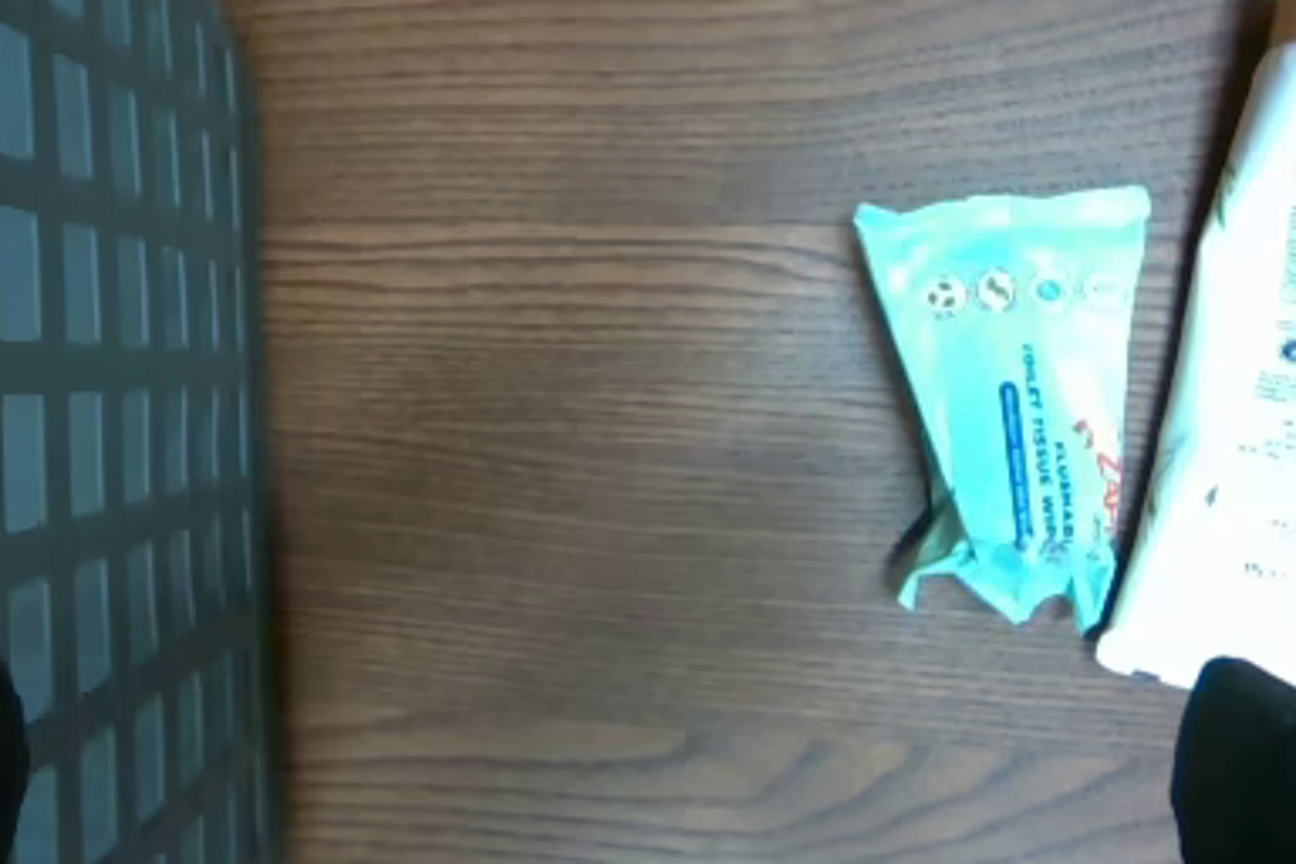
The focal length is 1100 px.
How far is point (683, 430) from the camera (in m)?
0.36
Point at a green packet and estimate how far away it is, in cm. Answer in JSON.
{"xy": [1000, 271], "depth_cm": 31.5}
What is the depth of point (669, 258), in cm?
35.9
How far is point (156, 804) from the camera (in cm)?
26.8
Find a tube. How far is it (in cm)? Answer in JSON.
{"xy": [1263, 582], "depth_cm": 30.6}
